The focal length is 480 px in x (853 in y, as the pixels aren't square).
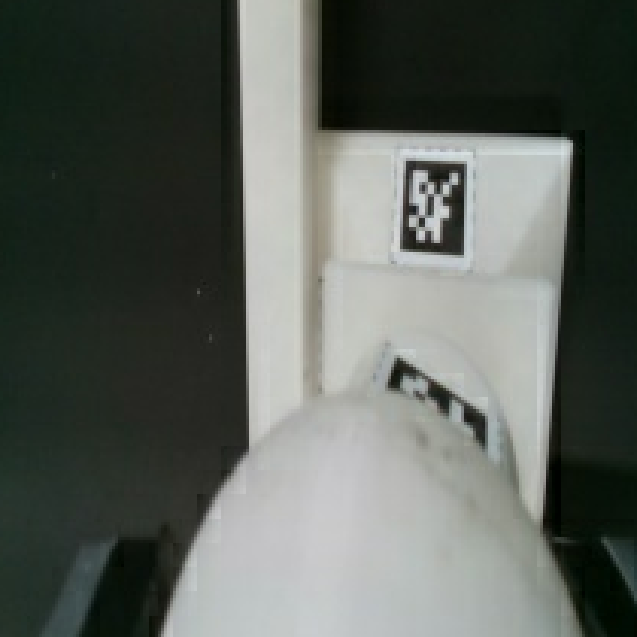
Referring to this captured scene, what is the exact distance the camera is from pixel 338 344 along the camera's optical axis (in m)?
0.130

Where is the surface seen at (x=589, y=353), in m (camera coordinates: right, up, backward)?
(0.100, -0.007, -0.177)

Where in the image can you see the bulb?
(359, 547)

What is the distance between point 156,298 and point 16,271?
7.0cm

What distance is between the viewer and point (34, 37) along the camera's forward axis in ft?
0.671

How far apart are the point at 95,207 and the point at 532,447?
0.596 feet

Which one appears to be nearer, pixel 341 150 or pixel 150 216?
pixel 341 150

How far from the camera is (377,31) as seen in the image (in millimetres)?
175

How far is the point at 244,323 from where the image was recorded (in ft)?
0.672

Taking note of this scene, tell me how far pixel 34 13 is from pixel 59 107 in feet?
0.076

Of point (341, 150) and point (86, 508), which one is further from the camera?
point (86, 508)

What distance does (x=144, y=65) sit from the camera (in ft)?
0.644

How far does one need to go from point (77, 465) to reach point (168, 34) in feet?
0.407

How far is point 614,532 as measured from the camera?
0.605 feet

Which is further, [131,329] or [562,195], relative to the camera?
[131,329]

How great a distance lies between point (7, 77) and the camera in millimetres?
210

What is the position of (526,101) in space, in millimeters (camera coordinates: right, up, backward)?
(73, 43, -168)

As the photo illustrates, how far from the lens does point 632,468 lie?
18.0 cm
